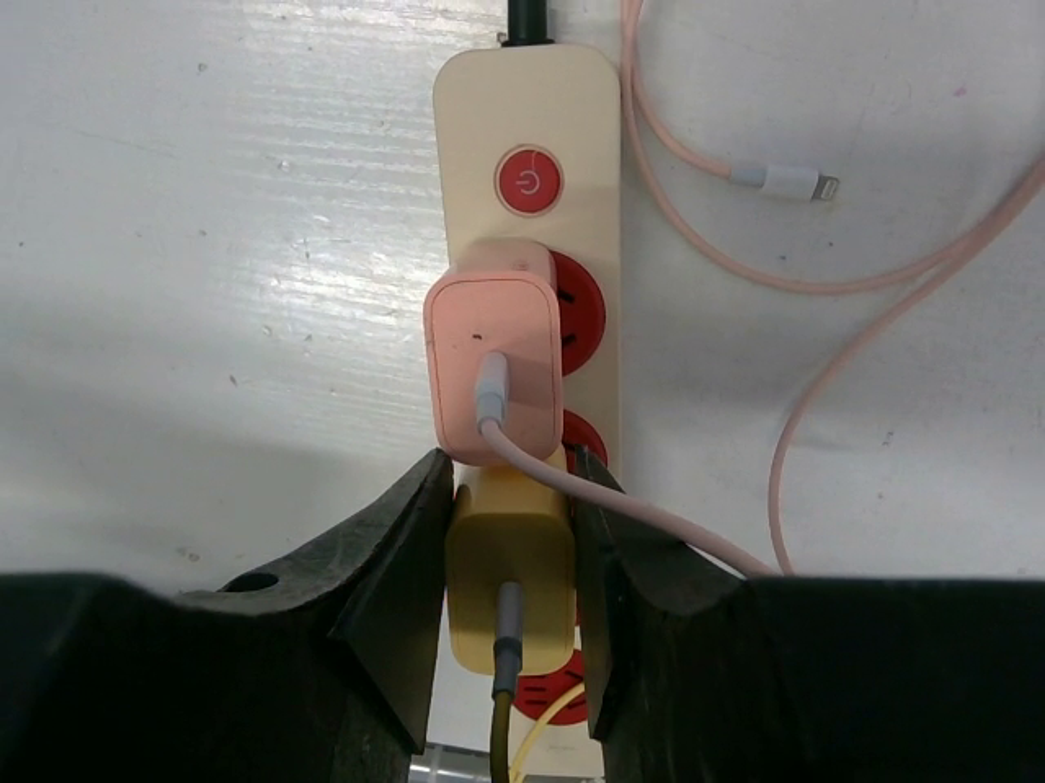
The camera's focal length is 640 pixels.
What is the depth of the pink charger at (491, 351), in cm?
13.2
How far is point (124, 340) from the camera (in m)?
0.220
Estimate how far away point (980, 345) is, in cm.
19.4
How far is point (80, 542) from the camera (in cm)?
25.8
